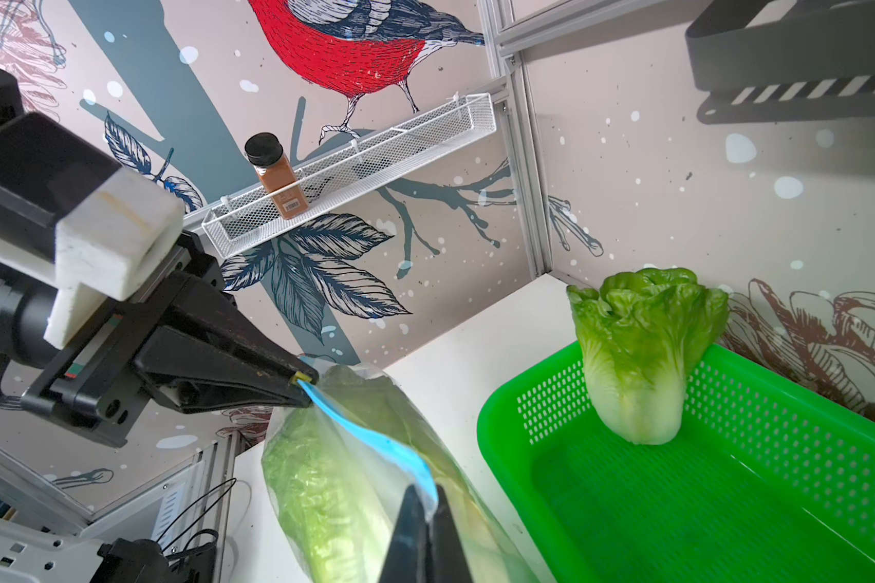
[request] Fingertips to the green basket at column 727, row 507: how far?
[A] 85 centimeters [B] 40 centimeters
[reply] B
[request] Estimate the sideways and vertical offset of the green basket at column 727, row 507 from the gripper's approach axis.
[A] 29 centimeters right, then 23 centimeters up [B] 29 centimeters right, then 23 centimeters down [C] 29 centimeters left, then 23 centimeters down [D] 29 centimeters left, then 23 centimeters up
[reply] B
